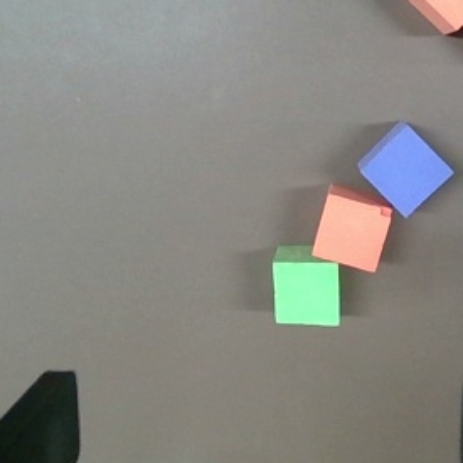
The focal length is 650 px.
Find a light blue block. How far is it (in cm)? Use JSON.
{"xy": [404, 170], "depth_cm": 57.5}
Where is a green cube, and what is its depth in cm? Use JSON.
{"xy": [303, 280], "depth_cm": 60.1}
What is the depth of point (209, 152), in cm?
64.0
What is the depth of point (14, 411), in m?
0.13
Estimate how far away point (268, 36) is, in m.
0.62
